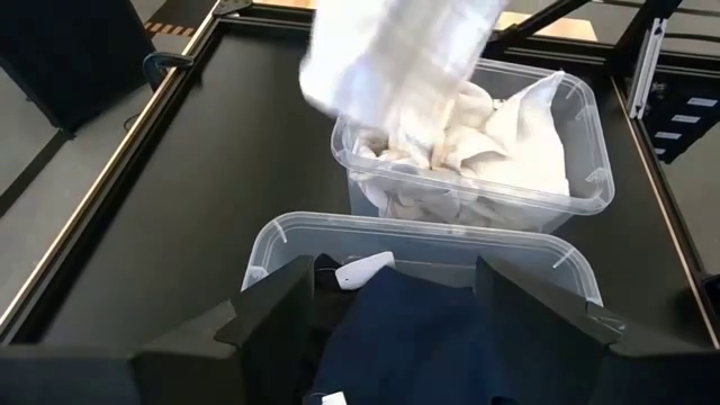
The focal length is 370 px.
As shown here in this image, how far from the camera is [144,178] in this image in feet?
1.58

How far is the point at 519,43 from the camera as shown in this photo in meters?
0.67

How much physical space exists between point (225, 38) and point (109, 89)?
1.41m

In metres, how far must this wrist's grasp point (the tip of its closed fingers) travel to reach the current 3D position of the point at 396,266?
0.20

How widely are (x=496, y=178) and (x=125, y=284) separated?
40.5 centimetres

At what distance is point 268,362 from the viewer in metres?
0.07

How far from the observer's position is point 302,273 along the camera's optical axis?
90 mm

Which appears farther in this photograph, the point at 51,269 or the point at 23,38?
the point at 23,38

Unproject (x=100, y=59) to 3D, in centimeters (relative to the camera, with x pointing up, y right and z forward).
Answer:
(65.4, -116.6, 159.9)

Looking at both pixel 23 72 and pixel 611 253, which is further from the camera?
pixel 23 72

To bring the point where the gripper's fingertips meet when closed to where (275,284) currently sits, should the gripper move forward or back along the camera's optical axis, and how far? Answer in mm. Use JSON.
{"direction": "back", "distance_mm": 26}

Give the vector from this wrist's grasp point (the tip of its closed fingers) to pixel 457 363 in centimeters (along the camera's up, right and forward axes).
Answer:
(-8.5, 5.2, 12.9)

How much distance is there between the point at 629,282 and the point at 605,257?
0.04m

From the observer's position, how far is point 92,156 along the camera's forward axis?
1.54 m

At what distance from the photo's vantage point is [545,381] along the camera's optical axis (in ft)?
0.24

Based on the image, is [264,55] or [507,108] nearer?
[507,108]

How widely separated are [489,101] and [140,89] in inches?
77.63

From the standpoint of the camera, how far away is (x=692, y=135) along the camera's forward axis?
73.1cm

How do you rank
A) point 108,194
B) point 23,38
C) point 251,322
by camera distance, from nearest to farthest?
point 251,322
point 108,194
point 23,38

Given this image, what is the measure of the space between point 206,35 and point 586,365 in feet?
2.43

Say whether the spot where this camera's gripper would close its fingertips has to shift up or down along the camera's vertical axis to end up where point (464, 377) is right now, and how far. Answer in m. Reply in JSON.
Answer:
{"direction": "down", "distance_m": 0.090}

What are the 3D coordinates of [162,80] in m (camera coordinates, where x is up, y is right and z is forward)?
(0.204, -0.325, 0.586)

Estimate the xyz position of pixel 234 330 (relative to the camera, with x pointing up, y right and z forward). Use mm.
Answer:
(-21, -22, 62)

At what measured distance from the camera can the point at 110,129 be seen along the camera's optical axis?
1628 mm

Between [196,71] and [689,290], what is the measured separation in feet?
2.50

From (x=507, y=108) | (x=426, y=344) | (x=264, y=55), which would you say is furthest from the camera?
(x=264, y=55)

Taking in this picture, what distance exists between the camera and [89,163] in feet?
4.97
